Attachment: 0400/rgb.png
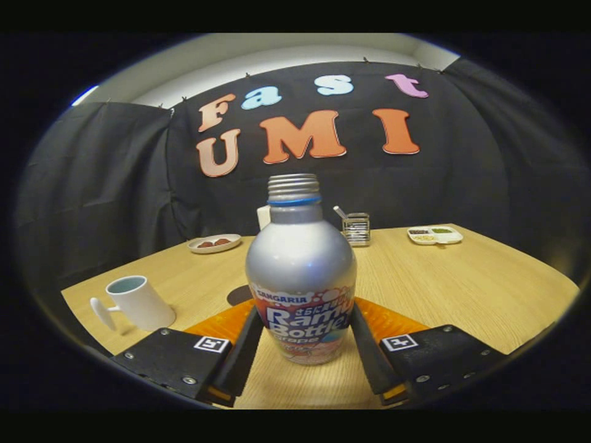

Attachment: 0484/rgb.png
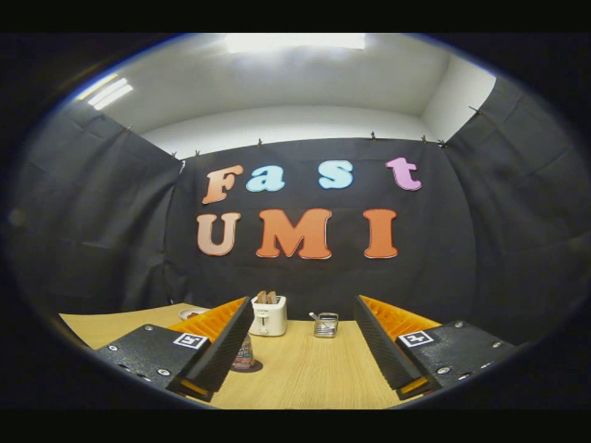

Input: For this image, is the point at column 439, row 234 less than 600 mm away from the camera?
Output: no
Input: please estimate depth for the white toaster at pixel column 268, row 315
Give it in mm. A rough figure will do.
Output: The range from the camera to the white toaster at pixel column 268, row 315 is 662 mm.
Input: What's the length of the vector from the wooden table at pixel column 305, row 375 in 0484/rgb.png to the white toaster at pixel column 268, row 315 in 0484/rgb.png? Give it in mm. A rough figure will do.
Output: The Euclidean distance from the wooden table at pixel column 305, row 375 in 0484/rgb.png to the white toaster at pixel column 268, row 315 in 0484/rgb.png measures 324 mm.
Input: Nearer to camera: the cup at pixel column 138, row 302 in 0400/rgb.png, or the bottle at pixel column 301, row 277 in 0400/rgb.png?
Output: Comparing the cup at pixel column 138, row 302 in 0400/rgb.png and the bottle at pixel column 301, row 277 in 0400/rgb.png, the smaller distance from the camera belongs to the bottle.
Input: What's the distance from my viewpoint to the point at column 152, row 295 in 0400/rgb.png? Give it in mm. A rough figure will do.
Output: From where the picture was taken, the point at column 152, row 295 in 0400/rgb.png is about 227 mm away.
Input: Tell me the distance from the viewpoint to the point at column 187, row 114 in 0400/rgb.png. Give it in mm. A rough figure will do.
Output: The camera sees the point at column 187, row 114 in 0400/rgb.png at a depth of 1012 mm.
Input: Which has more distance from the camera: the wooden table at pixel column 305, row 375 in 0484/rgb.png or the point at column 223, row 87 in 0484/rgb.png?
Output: Between the point at column 223, row 87 in 0484/rgb.png and the wooden table at pixel column 305, row 375 in 0484/rgb.png, the one lying at greater depth is the point at column 223, row 87 in 0484/rgb.png.
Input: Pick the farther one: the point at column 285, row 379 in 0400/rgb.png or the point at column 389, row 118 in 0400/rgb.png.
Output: Ranking the point at column 285, row 379 in 0400/rgb.png and the point at column 389, row 118 in 0400/rgb.png by depth, the farther comes out as the point at column 389, row 118 in 0400/rgb.png.
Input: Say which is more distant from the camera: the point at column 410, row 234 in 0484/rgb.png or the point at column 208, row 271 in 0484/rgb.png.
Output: When the point at column 410, row 234 in 0484/rgb.png and the point at column 208, row 271 in 0484/rgb.png are compared by camera distance, the farther is the point at column 208, row 271 in 0484/rgb.png.
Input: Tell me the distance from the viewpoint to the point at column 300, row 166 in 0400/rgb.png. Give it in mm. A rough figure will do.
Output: The distance between the lens and the point at column 300, row 166 in 0400/rgb.png is 915 mm.
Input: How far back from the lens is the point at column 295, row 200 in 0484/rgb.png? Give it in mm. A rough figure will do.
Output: The distance between the lens and the point at column 295, row 200 in 0484/rgb.png is 1109 mm.
